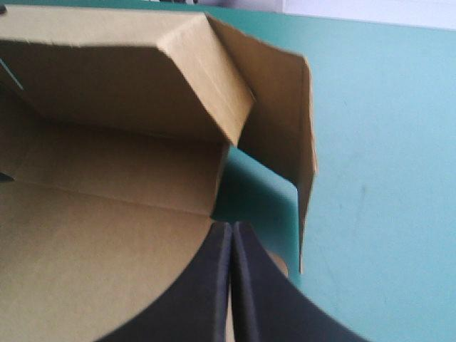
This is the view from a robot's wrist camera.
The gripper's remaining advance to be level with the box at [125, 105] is 27.9 centimeters.
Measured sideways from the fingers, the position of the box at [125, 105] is 11.4 centimeters to the left.
